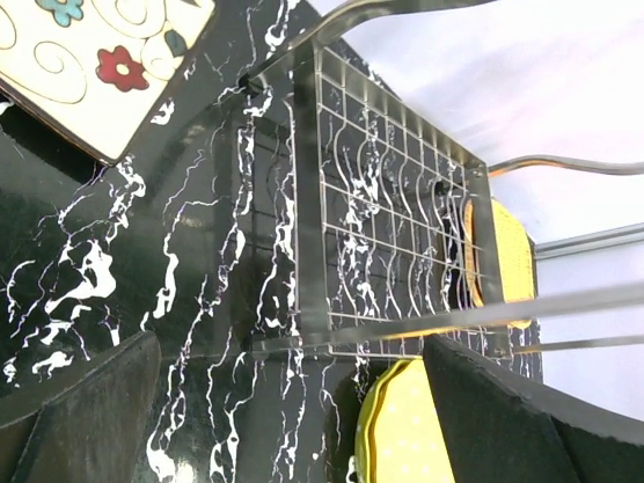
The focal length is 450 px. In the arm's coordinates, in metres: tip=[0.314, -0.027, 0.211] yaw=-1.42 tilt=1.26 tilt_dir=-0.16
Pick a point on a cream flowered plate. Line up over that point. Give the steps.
Cream flowered plate: at (88, 64)
Where the gripper would land: (76, 370)
Error right in the image ~ -0.026 m, ignoring height (the point only appears right of the landing spot because of the viewpoint)
Error up in the image ~ 0.211 m
Image right, in the arm's axes = (cos(yaw), sin(yaw)) = (cos(-1.42), sin(-1.42)) = (0.150, -0.989)
Image up, in the arm's axes = (-sin(yaw), cos(yaw)) = (0.989, 0.150)
Move = error right * image right + error up * image up = -0.026 * (0.150, -0.989) + 0.211 * (0.989, 0.150) = (0.205, 0.057) m
New position = tip + move = (0.314, -0.027) + (0.205, 0.057) = (0.519, 0.030) m
Distance to move = sqrt(0.205**2 + 0.057**2) = 0.213 m
Lined up before moving (within 0.02 m)? 0.213 >= 0.02, so no
